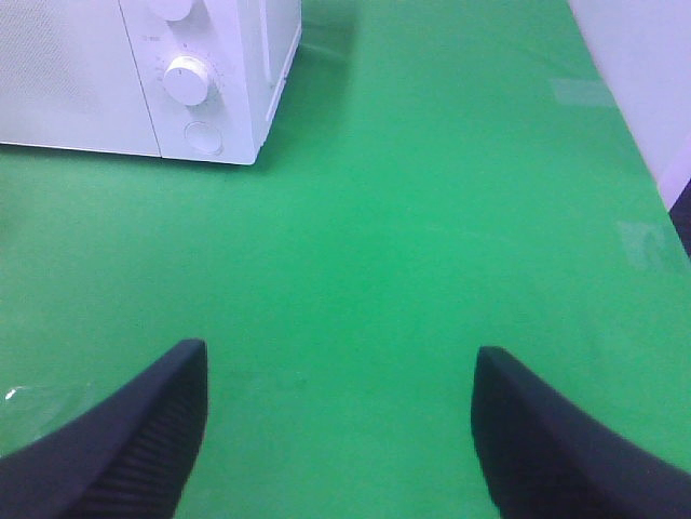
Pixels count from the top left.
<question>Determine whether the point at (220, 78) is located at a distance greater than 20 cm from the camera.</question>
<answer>Yes.</answer>
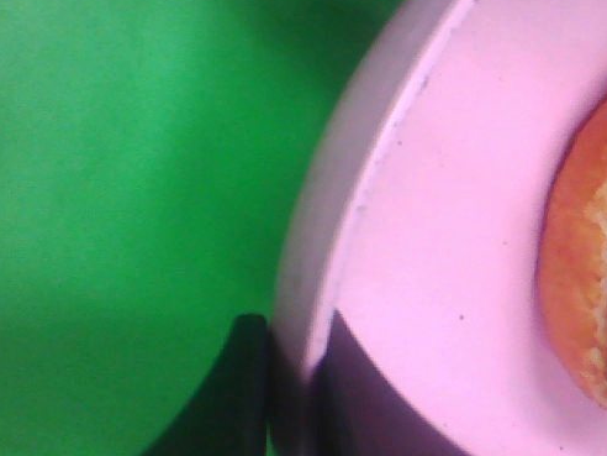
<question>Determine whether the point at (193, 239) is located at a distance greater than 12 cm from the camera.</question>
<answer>Yes.</answer>
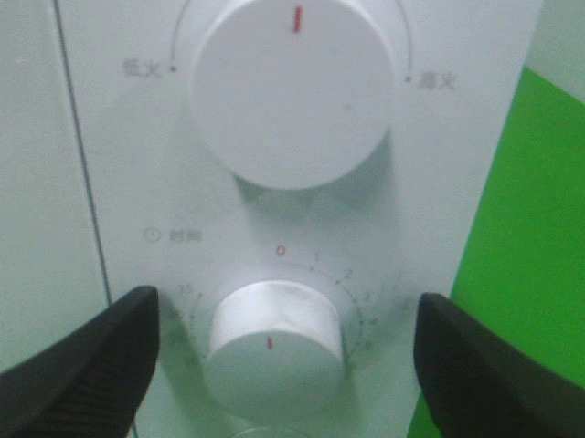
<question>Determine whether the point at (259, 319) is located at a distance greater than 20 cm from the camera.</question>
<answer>No.</answer>
